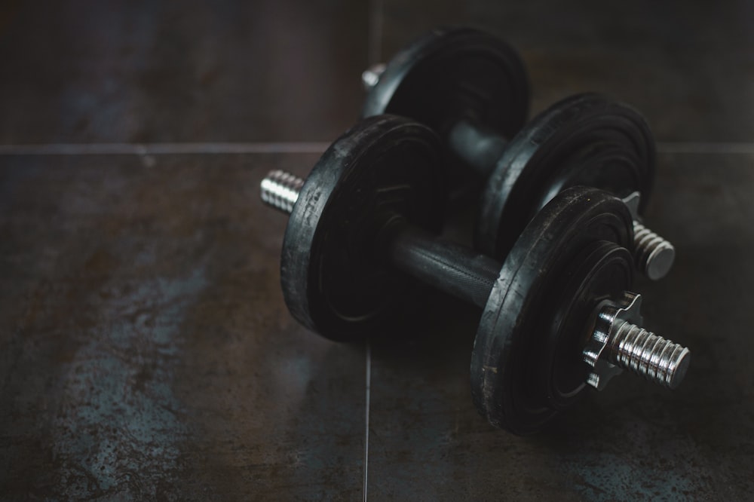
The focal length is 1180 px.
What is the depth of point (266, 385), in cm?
88.1
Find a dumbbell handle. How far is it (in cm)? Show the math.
Pixel: (481, 282)
Edge pixels: (264, 182), (683, 375)
Size in the image = √((683 - 264)² + (375 - 182)²) = 461 px
Actual size ≈ 31.5 cm
Distance from the camera = focal length × actual size / size in the image = 1180 × 31.5 / 461 = 80.6 cm
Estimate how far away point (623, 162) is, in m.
0.893
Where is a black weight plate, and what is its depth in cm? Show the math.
Pixel: (548, 309)
Edge pixels: (496, 424), (600, 191)
Size in the image = √((600 - 496)² + (424 - 191)²) = 255 px
Actual size ≈ 16.1 cm
Distance from the camera = focal length × actual size / size in the image = 1180 × 16.1 / 255 = 74.5 cm
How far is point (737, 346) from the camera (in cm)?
90.4
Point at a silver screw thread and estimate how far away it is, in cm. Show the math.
Pixel: (648, 355)
Edge pixels: (611, 338), (685, 371)
Size in the image = √((685 - 611)² + (371 - 338)²) = 81 px
Actual size ≈ 5.2 cm
Distance from the camera = focal length × actual size / size in the image = 1180 × 5.2 / 81 = 75.8 cm
